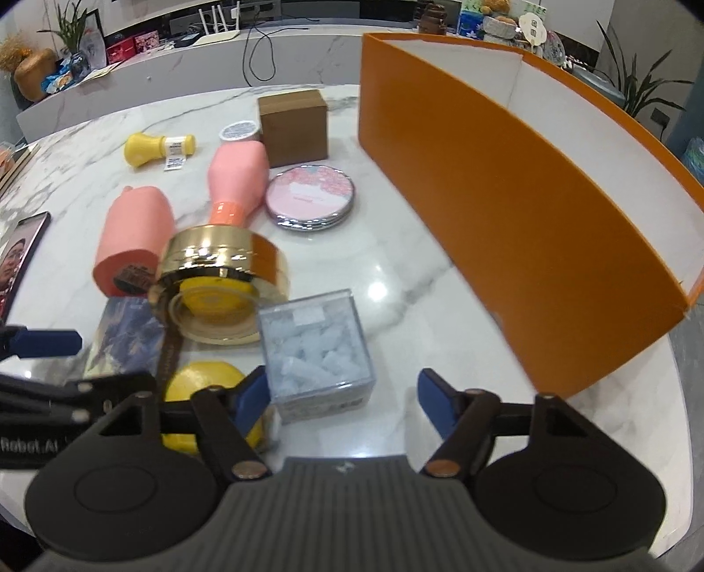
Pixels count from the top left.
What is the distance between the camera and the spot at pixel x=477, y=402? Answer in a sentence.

The z-distance from the camera to the spot at pixel x=477, y=402 is 8.6 centimetres.

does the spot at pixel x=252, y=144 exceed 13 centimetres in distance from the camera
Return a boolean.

True

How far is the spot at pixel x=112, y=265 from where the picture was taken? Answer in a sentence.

The spot at pixel x=112, y=265 lies at roughly 16.1 centimetres from the camera.

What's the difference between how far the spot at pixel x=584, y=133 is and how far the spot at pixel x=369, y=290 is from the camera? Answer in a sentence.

The depth offset of the spot at pixel x=584, y=133 relative to the spot at pixel x=369, y=290 is 3.8 centimetres.

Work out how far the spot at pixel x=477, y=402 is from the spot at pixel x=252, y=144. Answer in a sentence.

The estimated distance from the spot at pixel x=252, y=144 to the spot at pixel x=477, y=402 is 23.2 centimetres.

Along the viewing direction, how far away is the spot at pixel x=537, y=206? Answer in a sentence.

The distance between the lens and the spot at pixel x=537, y=206 is 13.4 centimetres.

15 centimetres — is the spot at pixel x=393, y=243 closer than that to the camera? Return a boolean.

False

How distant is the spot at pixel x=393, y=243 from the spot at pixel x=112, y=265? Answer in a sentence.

From the spot at pixel x=112, y=265 to the spot at pixel x=393, y=243 it is 18.8 centimetres.

